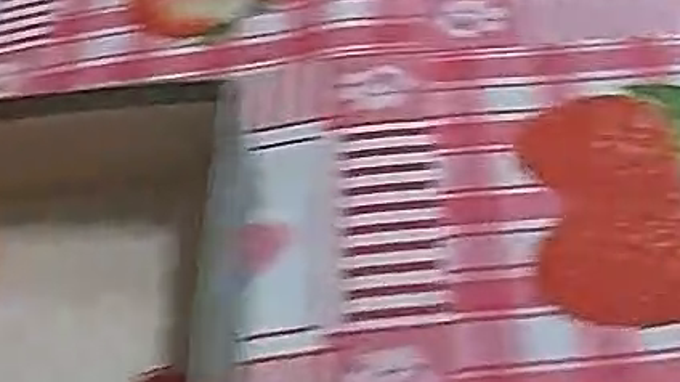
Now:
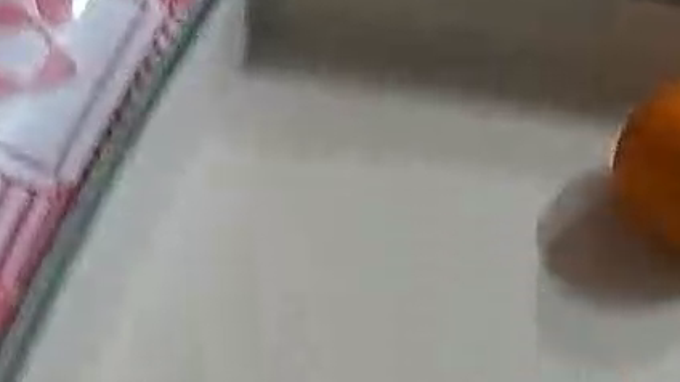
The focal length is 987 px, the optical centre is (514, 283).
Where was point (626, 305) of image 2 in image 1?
out of view
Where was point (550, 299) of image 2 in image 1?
out of view
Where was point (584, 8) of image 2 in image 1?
out of view
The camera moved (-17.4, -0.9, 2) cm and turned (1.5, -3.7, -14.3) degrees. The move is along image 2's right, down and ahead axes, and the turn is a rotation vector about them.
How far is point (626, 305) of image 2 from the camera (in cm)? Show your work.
Same point in image 1: out of view, so can't triangulate
Estimated depth: about 20.2 cm
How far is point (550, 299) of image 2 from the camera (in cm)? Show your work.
Same point in image 1: out of view, so can't triangulate
Estimated depth: about 20.1 cm
